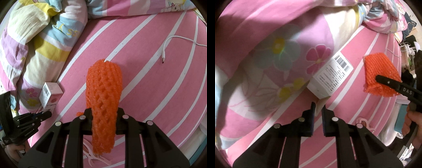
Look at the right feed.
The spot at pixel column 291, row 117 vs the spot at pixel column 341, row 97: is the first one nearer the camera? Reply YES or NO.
YES
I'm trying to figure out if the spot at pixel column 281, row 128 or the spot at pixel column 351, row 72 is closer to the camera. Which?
the spot at pixel column 281, row 128
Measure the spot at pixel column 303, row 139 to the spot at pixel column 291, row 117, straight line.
about 2.1 inches
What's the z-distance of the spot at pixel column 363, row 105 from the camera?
about 6.6 inches
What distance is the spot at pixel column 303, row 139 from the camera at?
about 5.0 inches
